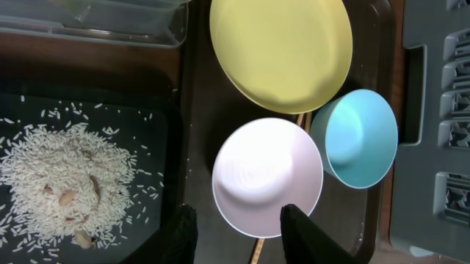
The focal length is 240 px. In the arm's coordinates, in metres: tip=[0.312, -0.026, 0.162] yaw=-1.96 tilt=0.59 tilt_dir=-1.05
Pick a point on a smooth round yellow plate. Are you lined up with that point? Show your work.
Smooth round yellow plate: at (283, 39)
Spot straight below the gripper: (177, 165)
Error right in the picture ≈ 0.125 m
Error up in the picture ≈ 0.148 m
Picture right, in the arm's axes = (cos(yaw), sin(yaw)) = (cos(-1.96), sin(-1.96)) = (-0.379, -0.925)
Picture up, in the arm's axes = (-sin(yaw), cos(yaw)) = (0.925, -0.379)
Move = error right × picture right + error up × picture up = 0.125 × (-0.379, -0.925) + 0.148 × (0.925, -0.379) = (0.090, -0.172) m
New position = tip + move = (0.312, -0.026) + (0.090, -0.172) = (0.402, -0.198) m
Length of the move = √(0.090² + (-0.172)²) = 0.194 m
Lined up (within 0.02 m)? 0.194 ≥ 0.02, so no
